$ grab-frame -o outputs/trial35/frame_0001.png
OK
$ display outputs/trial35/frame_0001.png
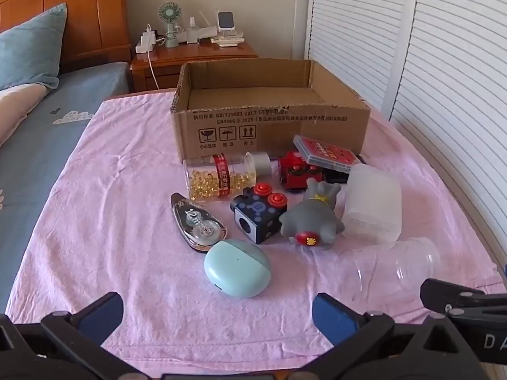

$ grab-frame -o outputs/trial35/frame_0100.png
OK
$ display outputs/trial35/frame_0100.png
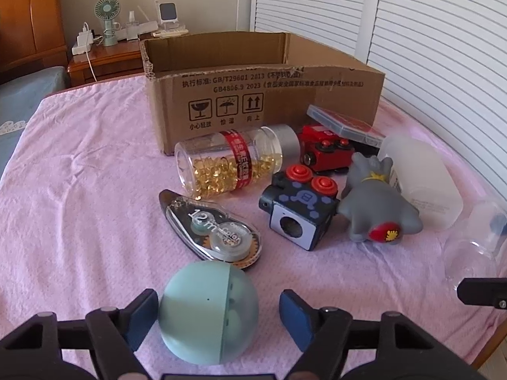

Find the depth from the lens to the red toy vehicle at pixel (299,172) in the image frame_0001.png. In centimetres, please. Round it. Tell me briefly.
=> 31cm or so.
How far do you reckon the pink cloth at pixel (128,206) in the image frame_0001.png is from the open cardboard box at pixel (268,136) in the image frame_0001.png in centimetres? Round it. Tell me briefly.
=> About 19cm.
